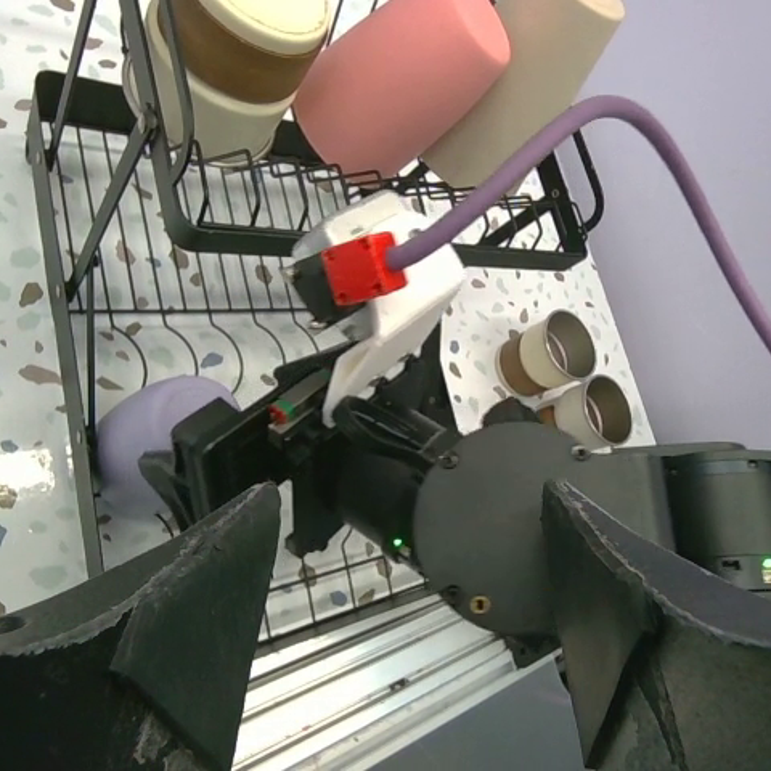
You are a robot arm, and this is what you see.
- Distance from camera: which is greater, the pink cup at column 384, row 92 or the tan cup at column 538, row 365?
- the tan cup
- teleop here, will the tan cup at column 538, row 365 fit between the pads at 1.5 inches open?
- no
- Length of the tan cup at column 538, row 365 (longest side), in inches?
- 4 inches
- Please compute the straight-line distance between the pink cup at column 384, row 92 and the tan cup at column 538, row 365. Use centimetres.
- 37 centimetres
